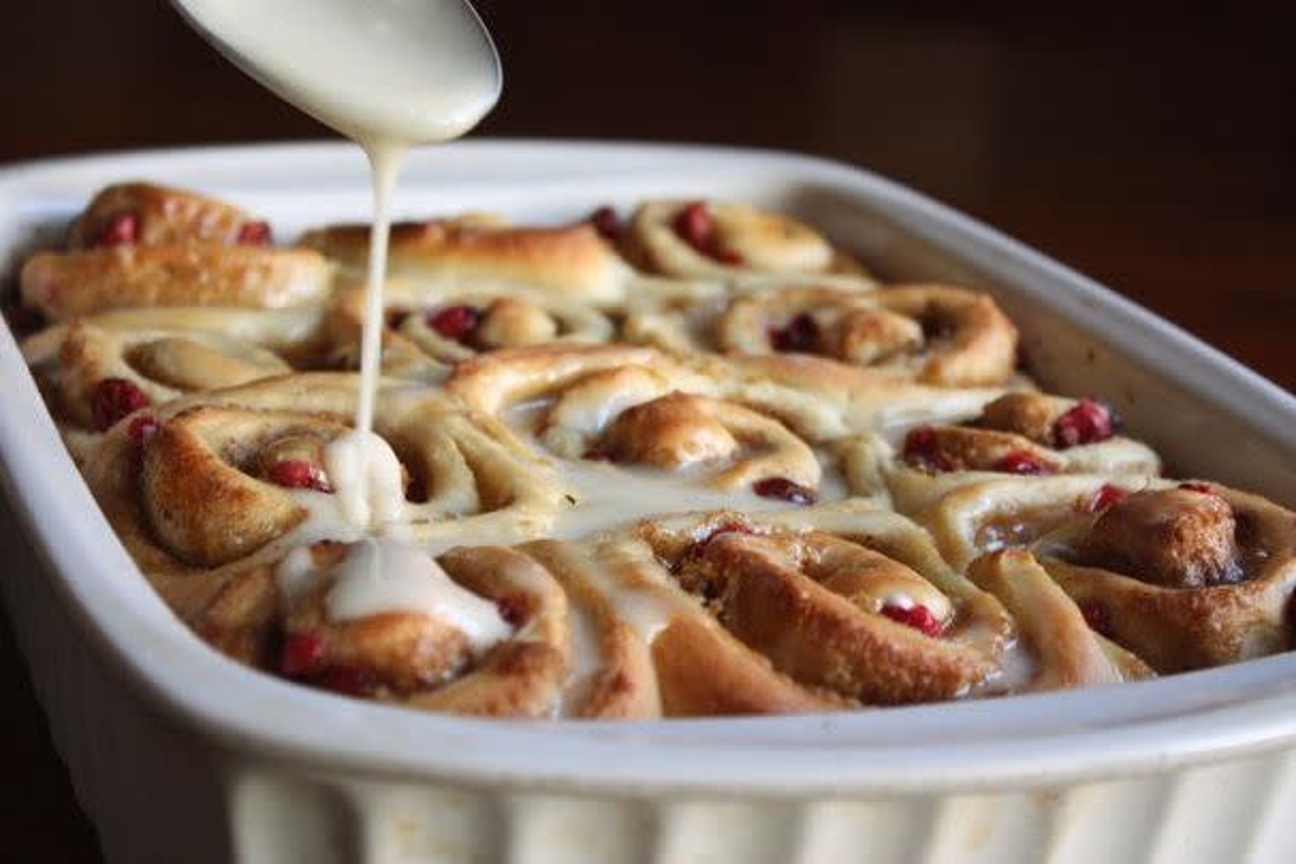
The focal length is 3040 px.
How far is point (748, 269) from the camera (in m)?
0.748
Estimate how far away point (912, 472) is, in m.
0.616
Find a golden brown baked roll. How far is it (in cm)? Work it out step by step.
Location: (293, 476)
Opposite edges: (92, 489), (545, 468)
Apparent size = √((545 − 92)² + (489 − 468)²) = 453 px
Actual size ≈ 8.5 cm
Depth = focal length × actual size ÷ apparent size = 3040 × 8.5 ÷ 453 = 57.0 cm
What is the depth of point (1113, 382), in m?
0.673
